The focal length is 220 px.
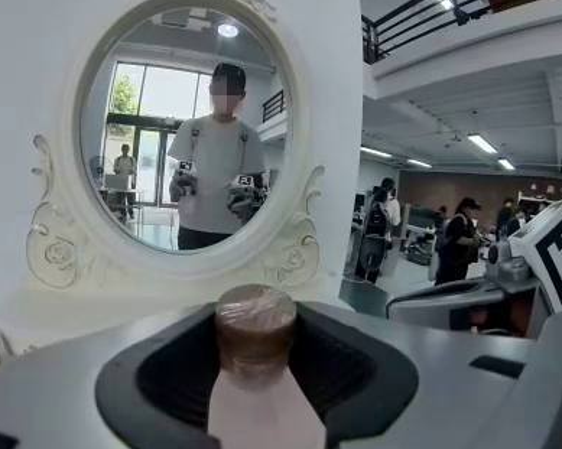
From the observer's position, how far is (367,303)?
92.76 inches

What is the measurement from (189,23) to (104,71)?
0.21 meters

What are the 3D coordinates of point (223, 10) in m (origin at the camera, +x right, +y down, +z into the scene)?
(-0.112, -0.469, 0.336)

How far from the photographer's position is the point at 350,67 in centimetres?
52.6

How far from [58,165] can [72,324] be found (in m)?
0.29

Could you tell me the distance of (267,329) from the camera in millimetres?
79

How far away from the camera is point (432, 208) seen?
4682 mm

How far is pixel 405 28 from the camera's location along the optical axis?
209.0cm

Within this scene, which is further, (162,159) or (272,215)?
(272,215)

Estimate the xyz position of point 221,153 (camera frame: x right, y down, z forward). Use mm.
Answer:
(-124, -150, 432)

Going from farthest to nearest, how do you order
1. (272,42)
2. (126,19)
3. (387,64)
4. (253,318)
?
(387,64), (272,42), (126,19), (253,318)

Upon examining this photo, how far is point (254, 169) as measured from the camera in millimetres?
465

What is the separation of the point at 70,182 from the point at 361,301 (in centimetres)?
265.3

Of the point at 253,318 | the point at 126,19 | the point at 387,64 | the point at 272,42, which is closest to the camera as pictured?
the point at 253,318

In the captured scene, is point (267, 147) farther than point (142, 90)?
Yes

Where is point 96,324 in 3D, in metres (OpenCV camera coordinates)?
(-0.315, 0.188, 0.290)

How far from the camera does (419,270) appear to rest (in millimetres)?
4109

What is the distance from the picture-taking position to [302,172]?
1.575ft

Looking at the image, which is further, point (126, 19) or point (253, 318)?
point (126, 19)

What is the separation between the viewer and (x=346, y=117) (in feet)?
1.79

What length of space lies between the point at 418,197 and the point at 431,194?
0.31 meters

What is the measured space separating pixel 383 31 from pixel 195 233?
12.131 ft

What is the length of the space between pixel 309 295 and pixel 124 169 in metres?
0.53
